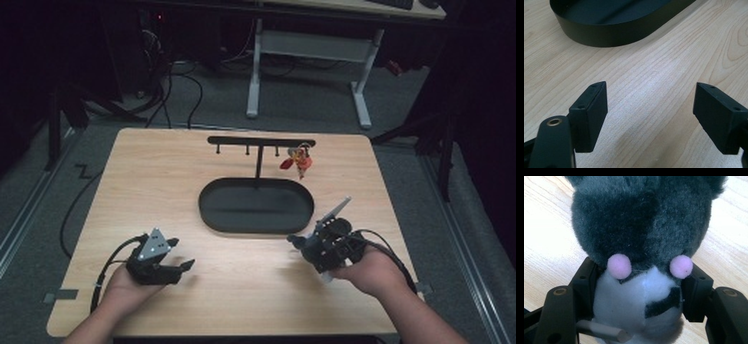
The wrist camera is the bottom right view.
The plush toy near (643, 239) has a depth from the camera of 5.5 centimeters.
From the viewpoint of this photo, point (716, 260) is 17.0 centimeters away.
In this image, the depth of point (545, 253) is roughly 16.4 centimeters.
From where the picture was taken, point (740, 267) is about 17.2 centimeters away.
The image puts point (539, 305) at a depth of 17.3 centimeters.
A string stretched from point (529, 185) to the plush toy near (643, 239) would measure 16.8 centimeters.
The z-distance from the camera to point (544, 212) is 15.7 centimeters.
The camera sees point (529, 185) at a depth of 15.3 centimeters.
